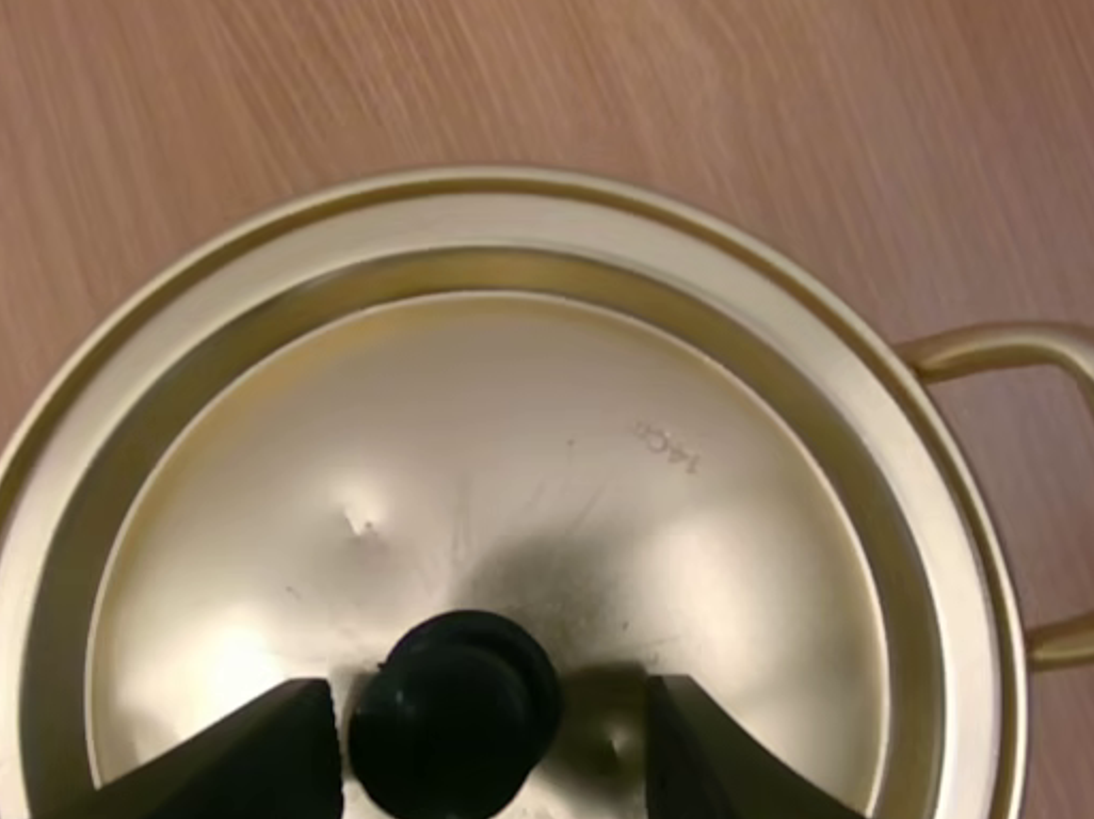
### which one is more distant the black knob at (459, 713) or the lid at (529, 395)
The lid.

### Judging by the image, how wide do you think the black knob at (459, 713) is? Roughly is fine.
2cm.

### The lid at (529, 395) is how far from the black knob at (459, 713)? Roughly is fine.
6cm.

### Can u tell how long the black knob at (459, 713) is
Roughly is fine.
3cm.

